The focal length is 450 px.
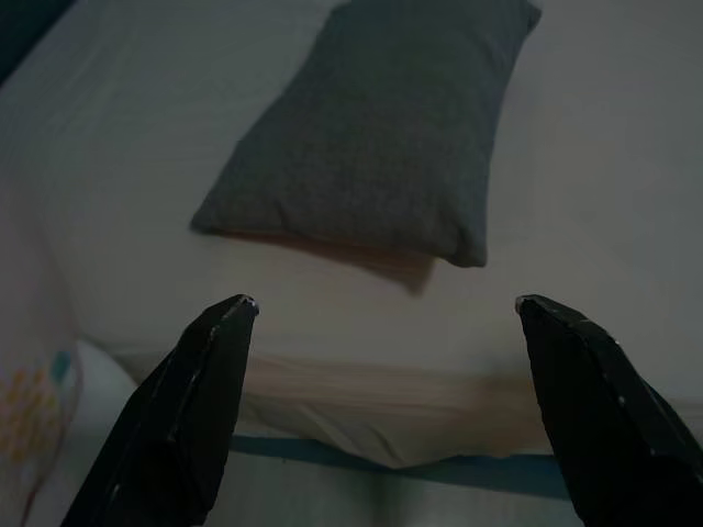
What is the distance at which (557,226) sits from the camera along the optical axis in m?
0.494

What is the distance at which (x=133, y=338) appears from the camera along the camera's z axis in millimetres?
398

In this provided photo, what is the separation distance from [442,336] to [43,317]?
0.346m

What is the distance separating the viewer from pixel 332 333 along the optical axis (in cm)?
40.6

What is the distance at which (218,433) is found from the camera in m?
0.085

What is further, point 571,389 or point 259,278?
point 259,278

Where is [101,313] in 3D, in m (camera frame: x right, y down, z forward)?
(-0.234, 0.046, 0.413)

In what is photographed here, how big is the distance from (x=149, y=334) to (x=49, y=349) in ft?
0.250

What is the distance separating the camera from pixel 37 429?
0.330 meters

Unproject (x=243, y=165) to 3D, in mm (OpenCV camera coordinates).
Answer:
(-111, -98, 448)

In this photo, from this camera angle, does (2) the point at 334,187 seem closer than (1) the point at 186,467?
No

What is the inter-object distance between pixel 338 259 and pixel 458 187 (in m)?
0.145

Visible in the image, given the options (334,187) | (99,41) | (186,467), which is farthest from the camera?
(99,41)

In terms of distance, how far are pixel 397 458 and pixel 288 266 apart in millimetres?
206

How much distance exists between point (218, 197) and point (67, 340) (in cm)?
18.6

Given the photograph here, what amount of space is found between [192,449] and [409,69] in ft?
1.519

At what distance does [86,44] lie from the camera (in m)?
0.774

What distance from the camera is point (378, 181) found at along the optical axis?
37.1 centimetres

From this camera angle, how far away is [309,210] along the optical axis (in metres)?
0.380

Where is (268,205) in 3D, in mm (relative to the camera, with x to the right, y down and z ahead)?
(-77, -51, 399)

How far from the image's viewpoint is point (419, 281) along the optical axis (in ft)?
1.425

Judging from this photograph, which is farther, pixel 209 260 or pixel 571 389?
pixel 209 260

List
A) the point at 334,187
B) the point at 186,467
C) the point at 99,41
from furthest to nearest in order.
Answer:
the point at 99,41, the point at 334,187, the point at 186,467
